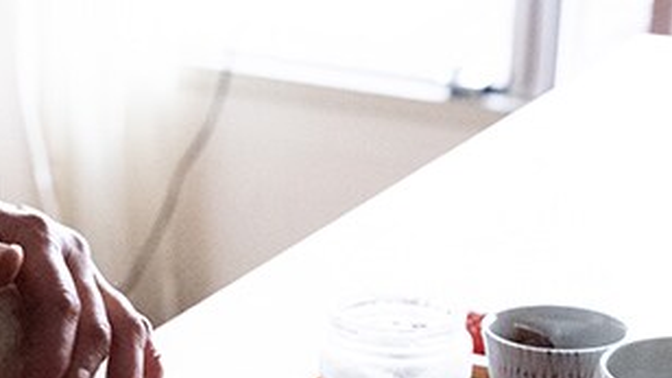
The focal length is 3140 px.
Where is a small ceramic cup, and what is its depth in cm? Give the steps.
Position in the image: (548, 346)
Opposite edges: (485, 352), (625, 335)
Apparent size = sqrt((625 - 485)^2 + (352 - 335)^2) = 141 px
Real size ≈ 7.8 cm
Depth = focal length * real size / apparent size = 3140 * 7.8 / 141 = 173.7 cm
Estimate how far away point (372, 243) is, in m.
2.127
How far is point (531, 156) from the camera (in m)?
2.339
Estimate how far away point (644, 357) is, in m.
1.687
